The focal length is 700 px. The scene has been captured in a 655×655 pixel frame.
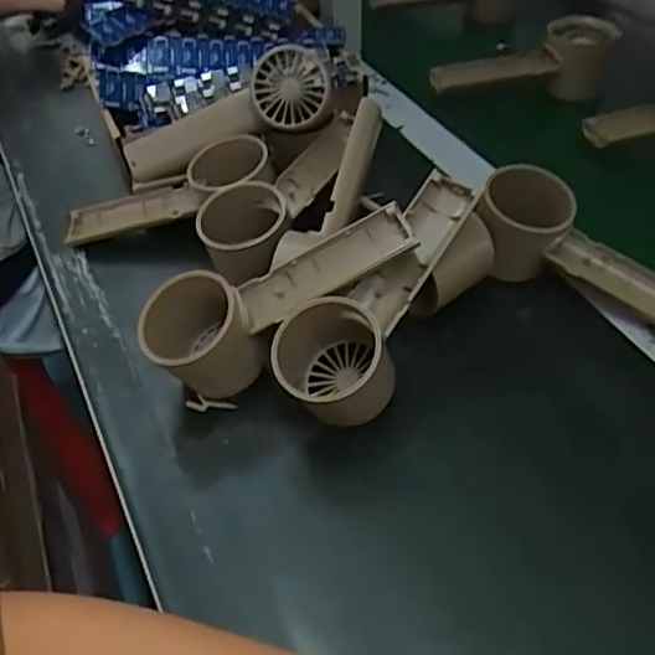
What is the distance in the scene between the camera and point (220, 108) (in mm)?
511

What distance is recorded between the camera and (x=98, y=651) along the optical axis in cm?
26.8

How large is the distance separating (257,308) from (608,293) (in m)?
0.220

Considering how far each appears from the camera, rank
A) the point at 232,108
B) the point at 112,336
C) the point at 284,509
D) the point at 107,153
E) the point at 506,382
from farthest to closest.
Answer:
the point at 107,153 → the point at 232,108 → the point at 112,336 → the point at 506,382 → the point at 284,509

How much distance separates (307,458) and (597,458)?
0.160 m

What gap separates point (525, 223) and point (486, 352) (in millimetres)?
82

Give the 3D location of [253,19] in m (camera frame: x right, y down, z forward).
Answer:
(-0.061, -0.255, 0.580)

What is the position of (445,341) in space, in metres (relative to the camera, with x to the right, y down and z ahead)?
(0.070, 0.008, 0.412)

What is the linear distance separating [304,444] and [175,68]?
0.344 meters

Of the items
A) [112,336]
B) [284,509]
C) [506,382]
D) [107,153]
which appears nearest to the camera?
[284,509]

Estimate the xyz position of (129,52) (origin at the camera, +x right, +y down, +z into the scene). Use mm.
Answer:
(-155, -215, 549)

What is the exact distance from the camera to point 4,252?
2.654 ft

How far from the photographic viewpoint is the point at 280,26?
0.587 meters

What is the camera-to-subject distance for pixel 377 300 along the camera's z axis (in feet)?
1.306

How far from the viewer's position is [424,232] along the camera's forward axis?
40.6 centimetres

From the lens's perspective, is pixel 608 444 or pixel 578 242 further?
pixel 578 242

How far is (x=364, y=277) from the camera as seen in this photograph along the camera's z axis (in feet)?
1.274

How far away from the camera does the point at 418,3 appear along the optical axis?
30.52 inches

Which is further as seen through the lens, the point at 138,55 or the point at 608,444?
the point at 138,55

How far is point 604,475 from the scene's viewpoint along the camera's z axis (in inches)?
15.04

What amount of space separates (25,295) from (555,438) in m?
0.655

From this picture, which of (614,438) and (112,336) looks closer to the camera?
(614,438)

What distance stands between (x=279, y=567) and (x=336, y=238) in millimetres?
182
